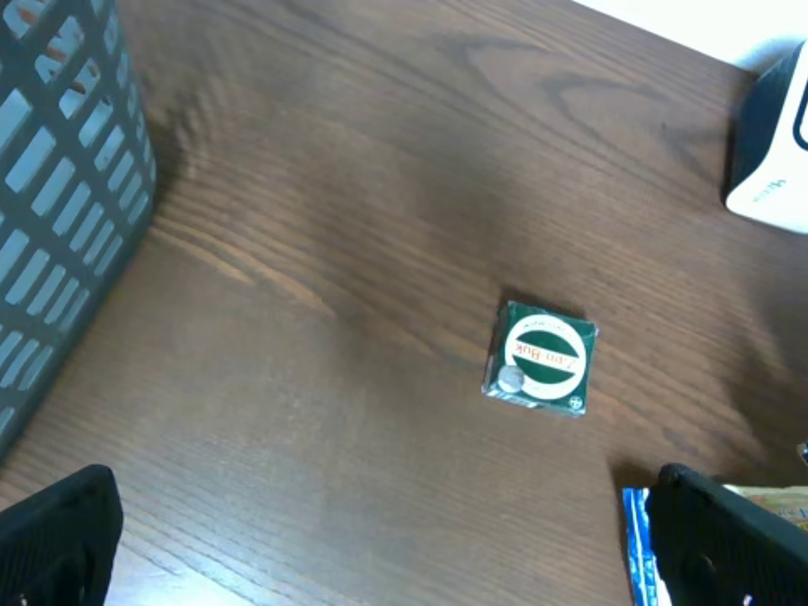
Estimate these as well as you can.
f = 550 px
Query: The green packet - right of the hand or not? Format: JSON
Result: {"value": true}
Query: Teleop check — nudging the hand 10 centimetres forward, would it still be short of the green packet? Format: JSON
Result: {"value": true}
